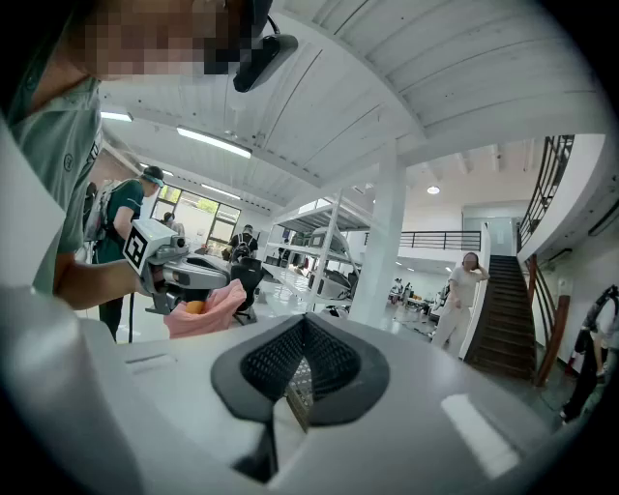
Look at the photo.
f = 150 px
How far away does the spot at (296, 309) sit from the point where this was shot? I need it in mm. 1911 mm
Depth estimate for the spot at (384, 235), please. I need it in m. 1.243 m
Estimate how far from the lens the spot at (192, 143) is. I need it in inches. 89.1 in
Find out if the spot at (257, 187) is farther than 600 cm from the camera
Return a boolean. False
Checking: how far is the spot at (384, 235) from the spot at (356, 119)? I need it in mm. 1313 mm
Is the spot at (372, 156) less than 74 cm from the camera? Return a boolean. False
